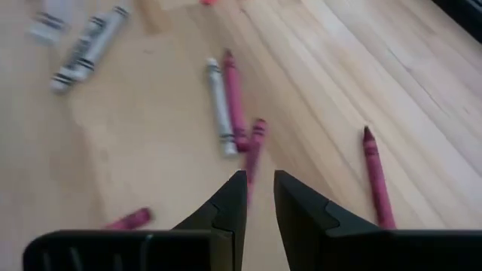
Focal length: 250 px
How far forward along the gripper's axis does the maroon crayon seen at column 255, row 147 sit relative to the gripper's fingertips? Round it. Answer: 6 centimetres
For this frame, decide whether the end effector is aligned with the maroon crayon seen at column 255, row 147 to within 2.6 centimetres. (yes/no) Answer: Yes
